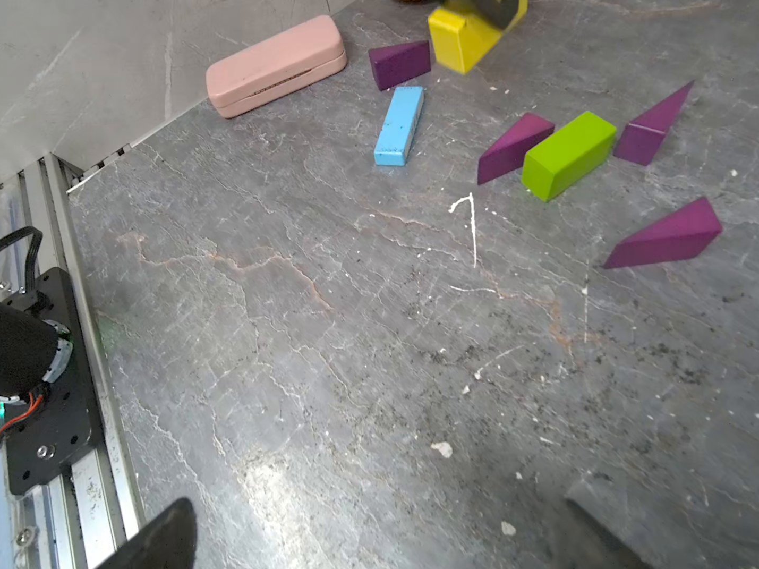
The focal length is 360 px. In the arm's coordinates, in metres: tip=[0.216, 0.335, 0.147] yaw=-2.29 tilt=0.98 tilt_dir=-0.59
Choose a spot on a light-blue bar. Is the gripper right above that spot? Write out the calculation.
Light-blue bar: pixel (407, 101)
Spot straight below the gripper: (424, 519)
Gap right in the image: about 0.002 m
Gap up in the image: about 0.334 m
Image right, in the arm's axes = (cos(yaw), sin(yaw)) = (cos(-2.29), sin(-2.29)) = (-0.659, -0.752)
Image up, in the arm's axes = (-sin(yaw), cos(yaw)) = (0.752, -0.659)
Move = gap right * image right + gap up * image up = 0.002 * (-0.659, -0.752) + 0.334 * (0.752, -0.659) = (0.250, -0.222) m
Goal = tip + move = (0.216, 0.335) + (0.250, -0.222) = (0.466, 0.113) m
Length of the move = sqrt(0.250^2 + (-0.222)^2) = 0.334 m
Lined up (within 0.02 m)? 0.334 >= 0.02, so no
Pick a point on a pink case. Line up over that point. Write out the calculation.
Pink case: pixel (297, 56)
Spot straight below the gripper: (424, 519)
Gap right in the image: about -0.117 m
Gap up in the image: about 0.419 m
Image right, in the arm's axes = (cos(yaw), sin(yaw)) = (cos(-2.29), sin(-2.29)) = (-0.659, -0.752)
Image up, in the arm's axes = (-sin(yaw), cos(yaw)) = (0.752, -0.659)
Move = gap right * image right + gap up * image up = -0.117 * (-0.659, -0.752) + 0.419 * (0.752, -0.659) = (0.392, -0.188) m
Goal = tip + move = (0.216, 0.335) + (0.392, -0.188) = (0.608, 0.147) m
Length of the move = sqrt(0.392^2 + (-0.188)^2) = 0.435 m
Lined up before moving (within 0.02 m)? 0.435 >= 0.02, so no
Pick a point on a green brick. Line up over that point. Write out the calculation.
Green brick: pixel (573, 152)
Spot straight below the gripper: (424, 519)
Gap right in the image: about 0.124 m
Gap up in the image: about 0.224 m
Image right, in the arm's axes = (cos(yaw), sin(yaw)) = (cos(-2.29), sin(-2.29)) = (-0.659, -0.752)
Image up, in the arm's axes = (-sin(yaw), cos(yaw)) = (0.752, -0.659)
Move = gap right * image right + gap up * image up = 0.124 * (-0.659, -0.752) + 0.224 * (0.752, -0.659) = (0.087, -0.241) m
Goal = tip + move = (0.216, 0.335) + (0.087, -0.241) = (0.303, 0.094) m
Length of the move = sqrt(0.087^2 + (-0.241)^2) = 0.256 m
Lined up before moving (within 0.02 m)? 0.256 >= 0.02, so no
